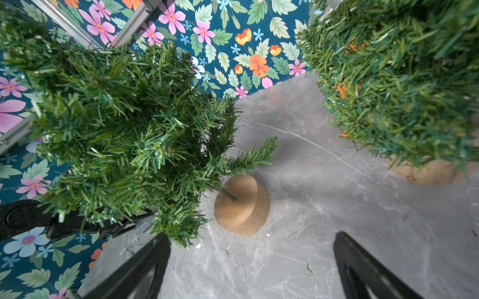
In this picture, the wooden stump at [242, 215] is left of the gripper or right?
Easy: left.
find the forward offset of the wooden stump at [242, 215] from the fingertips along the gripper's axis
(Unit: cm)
About 16.0 cm.
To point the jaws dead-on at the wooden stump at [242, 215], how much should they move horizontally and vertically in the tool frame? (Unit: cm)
The gripper should go 1.1 cm to the left and 15.8 cm down.
